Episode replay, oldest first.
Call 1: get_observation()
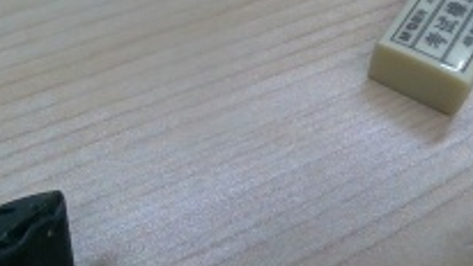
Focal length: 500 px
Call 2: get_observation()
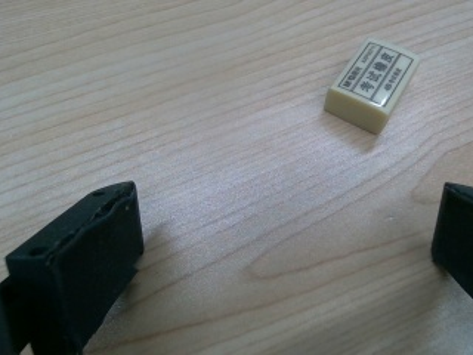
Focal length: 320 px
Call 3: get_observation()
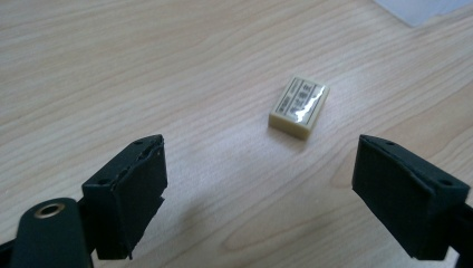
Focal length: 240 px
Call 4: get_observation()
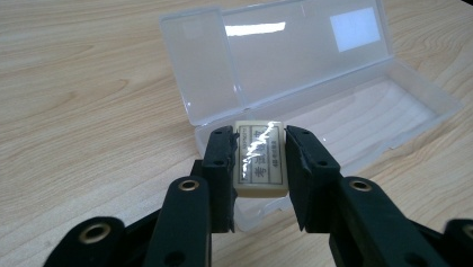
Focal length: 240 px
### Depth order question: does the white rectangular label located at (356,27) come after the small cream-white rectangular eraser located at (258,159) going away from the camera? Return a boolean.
True

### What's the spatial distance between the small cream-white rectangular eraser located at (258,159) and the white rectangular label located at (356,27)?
192 mm

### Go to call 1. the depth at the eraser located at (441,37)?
113 mm

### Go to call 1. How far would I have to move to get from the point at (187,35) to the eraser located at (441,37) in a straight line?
62 mm

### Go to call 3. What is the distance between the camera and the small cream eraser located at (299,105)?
128 mm

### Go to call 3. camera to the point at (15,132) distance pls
140 mm

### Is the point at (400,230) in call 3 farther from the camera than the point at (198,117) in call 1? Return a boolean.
False

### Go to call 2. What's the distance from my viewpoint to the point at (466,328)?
86 mm

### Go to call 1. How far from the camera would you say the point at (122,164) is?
113 mm

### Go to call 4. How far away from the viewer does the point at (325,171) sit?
73 mm

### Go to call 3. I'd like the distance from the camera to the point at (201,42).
174 mm

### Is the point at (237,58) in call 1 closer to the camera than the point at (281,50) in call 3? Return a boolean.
True

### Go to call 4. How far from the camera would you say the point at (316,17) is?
204 mm

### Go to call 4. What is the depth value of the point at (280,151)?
99 mm

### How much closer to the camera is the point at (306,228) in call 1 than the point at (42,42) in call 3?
76 mm

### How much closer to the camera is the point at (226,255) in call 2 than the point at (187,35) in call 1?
33 mm

